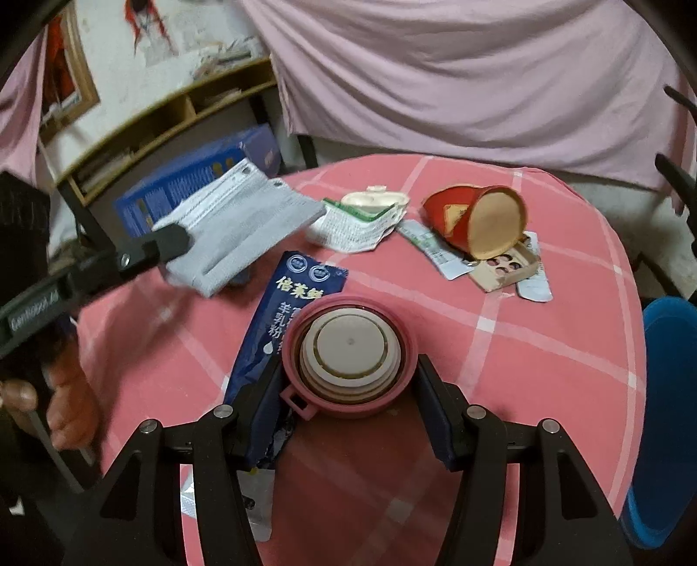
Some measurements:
Is the distance from the camera to the pink collapsible cup at pixel (349, 351) smaller than the distance from the camera to the spot at pixel (375, 203)? Yes
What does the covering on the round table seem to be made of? Fabric
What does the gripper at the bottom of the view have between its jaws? It has a round, pink-rimmed object with a cream centre between its jaws.
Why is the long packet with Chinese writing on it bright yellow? It's dark blue, not yellow.
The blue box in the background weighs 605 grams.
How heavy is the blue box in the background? The blue box weighs 605 grams.
depth from camera for point (474, 78)
Answer in centimetres. Number only. 58.9
Could you tell me how far apart the spot at pixel (375, 203) and the cardboard tray at pixel (505, 268) really are in centimetres? Number only. 11.6
